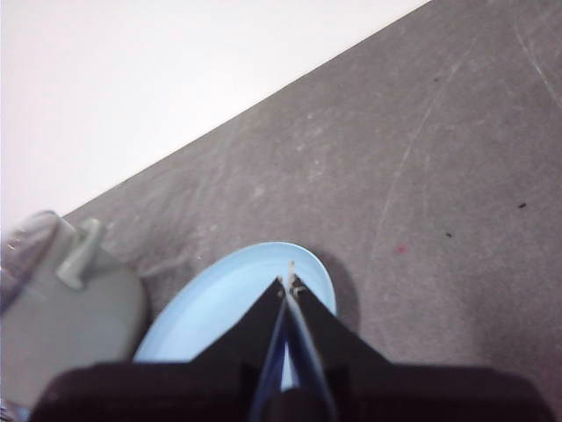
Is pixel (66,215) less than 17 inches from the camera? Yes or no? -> No
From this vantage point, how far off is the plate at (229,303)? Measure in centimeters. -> 37.4 centimeters
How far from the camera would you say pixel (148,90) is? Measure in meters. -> 0.792 meters
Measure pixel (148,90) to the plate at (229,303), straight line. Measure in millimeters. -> 574 millimeters
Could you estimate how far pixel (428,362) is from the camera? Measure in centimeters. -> 24.0 centimeters
